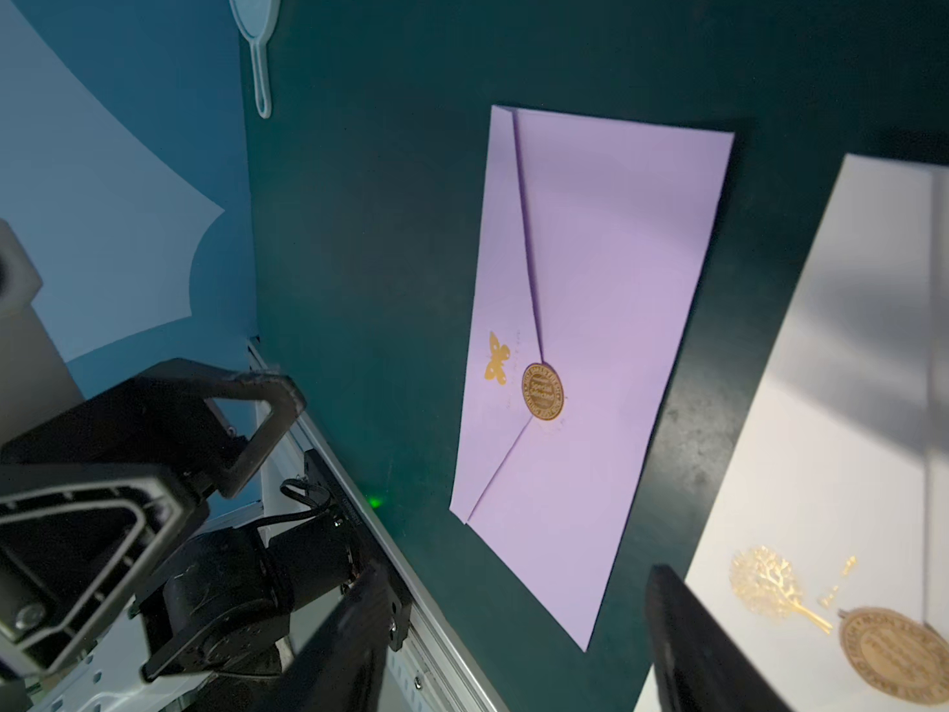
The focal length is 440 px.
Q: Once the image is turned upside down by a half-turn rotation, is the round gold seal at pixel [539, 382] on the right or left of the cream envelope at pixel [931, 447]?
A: right
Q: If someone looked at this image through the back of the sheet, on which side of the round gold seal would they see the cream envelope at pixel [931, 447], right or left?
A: left
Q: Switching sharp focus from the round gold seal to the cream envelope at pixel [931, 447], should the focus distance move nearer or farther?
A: nearer
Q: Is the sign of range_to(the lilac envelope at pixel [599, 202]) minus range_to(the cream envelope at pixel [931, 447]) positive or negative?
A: positive
